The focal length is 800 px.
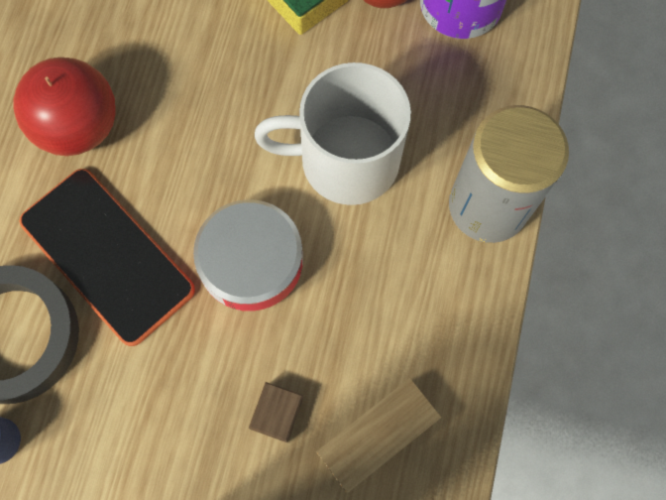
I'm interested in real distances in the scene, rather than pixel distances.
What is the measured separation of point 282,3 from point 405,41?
0.114 metres

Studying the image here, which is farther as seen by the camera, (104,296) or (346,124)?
(346,124)

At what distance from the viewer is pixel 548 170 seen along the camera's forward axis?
55.1 cm

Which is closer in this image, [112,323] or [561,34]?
[112,323]

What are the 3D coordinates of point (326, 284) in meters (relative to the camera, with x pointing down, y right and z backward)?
(0.028, -0.005, -0.652)

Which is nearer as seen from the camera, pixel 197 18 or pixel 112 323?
pixel 112 323

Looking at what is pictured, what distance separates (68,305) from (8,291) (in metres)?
0.058

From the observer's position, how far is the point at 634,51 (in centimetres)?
153.4

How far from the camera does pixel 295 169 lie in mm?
681

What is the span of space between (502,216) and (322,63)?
0.225 metres

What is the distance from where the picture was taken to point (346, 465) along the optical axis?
591 mm

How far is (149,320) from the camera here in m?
0.632

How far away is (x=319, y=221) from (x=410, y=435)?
18.8 centimetres

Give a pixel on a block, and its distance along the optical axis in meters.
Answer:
[378, 435], 0.598 meters

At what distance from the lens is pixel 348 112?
685 millimetres

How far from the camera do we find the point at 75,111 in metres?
0.622

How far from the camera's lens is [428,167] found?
0.683m

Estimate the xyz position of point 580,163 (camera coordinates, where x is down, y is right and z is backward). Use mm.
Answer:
(-157, 447, -1465)

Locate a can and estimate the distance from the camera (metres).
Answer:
[507,173], 0.550 metres
